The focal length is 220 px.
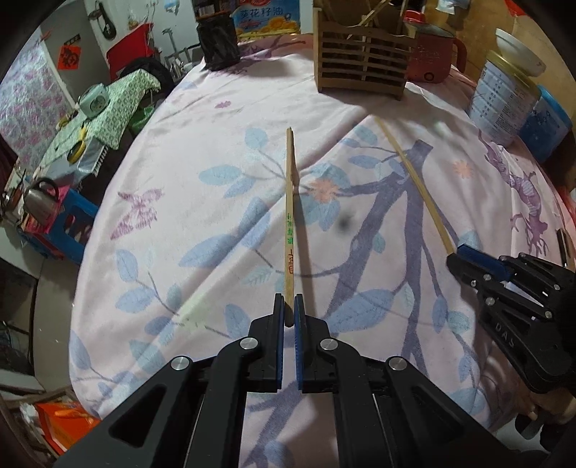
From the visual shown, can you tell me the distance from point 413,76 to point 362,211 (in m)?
0.39

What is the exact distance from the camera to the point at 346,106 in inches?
10.14

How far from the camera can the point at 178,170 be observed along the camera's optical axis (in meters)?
0.22

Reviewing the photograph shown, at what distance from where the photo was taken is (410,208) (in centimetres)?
18.7

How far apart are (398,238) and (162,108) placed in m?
0.39

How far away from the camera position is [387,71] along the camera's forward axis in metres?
0.23

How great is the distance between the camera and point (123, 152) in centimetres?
131.6

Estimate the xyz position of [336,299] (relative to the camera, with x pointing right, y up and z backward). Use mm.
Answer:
(34, -40, -157)

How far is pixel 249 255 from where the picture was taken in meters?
0.17

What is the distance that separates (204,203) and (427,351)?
232 mm

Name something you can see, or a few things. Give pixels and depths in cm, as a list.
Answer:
- wooden holder (361, 64): 22.7 cm

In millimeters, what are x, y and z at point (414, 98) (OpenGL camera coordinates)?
(218, 256, -277)

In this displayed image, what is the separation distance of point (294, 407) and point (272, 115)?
310 millimetres

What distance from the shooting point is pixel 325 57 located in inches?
8.74

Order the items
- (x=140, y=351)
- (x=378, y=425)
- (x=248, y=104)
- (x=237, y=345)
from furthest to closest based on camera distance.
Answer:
(x=248, y=104)
(x=140, y=351)
(x=237, y=345)
(x=378, y=425)

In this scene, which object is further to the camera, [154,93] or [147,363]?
[154,93]

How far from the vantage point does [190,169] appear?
216 mm

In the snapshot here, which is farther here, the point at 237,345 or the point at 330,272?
the point at 330,272
